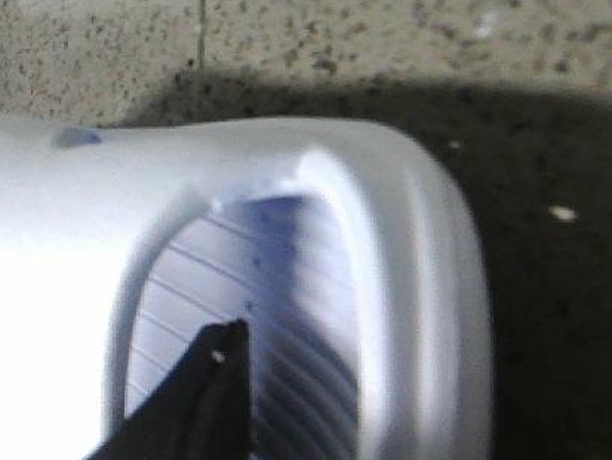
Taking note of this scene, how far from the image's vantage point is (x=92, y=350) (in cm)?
10.9

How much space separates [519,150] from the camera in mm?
113

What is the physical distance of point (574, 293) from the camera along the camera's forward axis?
0.109m

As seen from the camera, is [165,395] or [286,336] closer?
[165,395]

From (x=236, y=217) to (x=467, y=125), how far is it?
0.139ft

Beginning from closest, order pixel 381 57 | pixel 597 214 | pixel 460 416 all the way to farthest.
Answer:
1. pixel 460 416
2. pixel 597 214
3. pixel 381 57

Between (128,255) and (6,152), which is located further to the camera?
(6,152)

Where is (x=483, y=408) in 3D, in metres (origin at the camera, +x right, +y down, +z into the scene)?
(0.020, 0.020, 0.085)

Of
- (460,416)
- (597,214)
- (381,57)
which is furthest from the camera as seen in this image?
(381,57)

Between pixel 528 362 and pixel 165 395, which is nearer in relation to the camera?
pixel 165 395

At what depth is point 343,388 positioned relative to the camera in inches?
4.24

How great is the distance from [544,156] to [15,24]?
0.207 meters

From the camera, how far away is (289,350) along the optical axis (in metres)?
0.117

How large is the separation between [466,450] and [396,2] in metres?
0.081

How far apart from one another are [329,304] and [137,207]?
0.033 meters

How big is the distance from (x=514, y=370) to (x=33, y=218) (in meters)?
0.084

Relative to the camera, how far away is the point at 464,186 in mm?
121

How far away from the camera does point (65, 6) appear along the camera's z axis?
224 mm

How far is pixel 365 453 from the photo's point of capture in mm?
82

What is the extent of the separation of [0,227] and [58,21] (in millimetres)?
119

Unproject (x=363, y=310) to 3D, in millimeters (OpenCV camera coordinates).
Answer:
(7, 9, 85)

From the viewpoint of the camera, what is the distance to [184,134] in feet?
0.396

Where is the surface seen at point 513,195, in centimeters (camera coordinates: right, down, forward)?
(3.3, -0.6, 11.5)
